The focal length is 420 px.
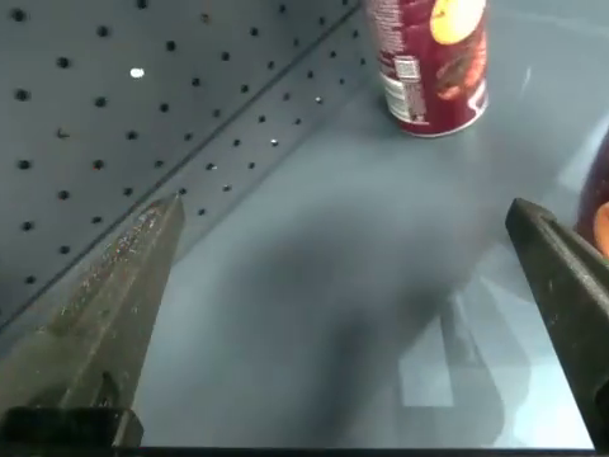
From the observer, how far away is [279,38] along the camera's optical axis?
0.268 metres

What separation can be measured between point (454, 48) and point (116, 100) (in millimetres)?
186

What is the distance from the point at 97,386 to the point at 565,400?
18.9 centimetres

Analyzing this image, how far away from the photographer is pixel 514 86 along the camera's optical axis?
11.11 inches

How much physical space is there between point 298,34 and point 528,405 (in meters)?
0.251

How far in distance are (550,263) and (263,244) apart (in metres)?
0.198

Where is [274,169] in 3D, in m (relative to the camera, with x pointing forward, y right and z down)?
(0.316, -0.022, -0.045)

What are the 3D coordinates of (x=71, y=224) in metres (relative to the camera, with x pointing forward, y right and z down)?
(0.239, -0.133, -0.002)

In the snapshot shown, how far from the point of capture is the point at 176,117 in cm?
24.8

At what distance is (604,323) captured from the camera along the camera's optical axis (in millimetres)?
85

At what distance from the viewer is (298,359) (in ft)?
0.752

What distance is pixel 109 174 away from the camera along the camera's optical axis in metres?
0.239

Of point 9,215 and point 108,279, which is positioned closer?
point 108,279

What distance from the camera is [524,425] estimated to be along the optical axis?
17.8 centimetres

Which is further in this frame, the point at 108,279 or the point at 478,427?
the point at 478,427

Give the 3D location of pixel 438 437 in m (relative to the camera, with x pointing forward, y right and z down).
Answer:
(0.184, 0.061, 0.095)

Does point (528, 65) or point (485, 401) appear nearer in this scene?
point (485, 401)

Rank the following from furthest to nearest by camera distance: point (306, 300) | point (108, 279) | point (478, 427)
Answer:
point (306, 300) > point (478, 427) > point (108, 279)

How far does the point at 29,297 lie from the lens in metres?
0.244

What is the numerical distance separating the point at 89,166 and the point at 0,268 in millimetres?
73

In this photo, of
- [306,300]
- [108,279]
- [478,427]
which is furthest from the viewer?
[306,300]

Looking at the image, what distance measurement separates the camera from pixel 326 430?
20.1 cm

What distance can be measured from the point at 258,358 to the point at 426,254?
0.373ft
